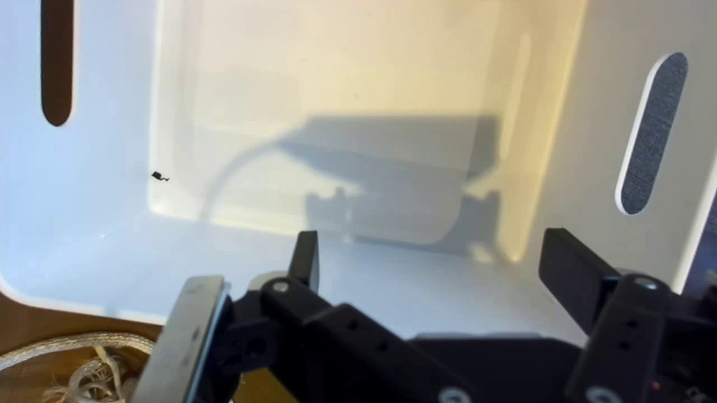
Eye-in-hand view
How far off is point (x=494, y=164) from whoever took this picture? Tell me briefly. The depth is 37.1 cm.
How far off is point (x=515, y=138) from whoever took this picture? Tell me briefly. The depth is 36.5 cm.
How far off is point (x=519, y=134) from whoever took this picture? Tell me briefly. The depth is 36.4 cm.
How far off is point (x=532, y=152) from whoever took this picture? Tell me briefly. The depth is 36.8 cm.
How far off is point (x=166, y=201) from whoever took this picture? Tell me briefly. The depth is 38.1 cm.
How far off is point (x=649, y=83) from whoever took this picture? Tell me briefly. The depth is 27.1 cm.
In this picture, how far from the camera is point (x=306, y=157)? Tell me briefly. Somewhere near 37.1 cm.
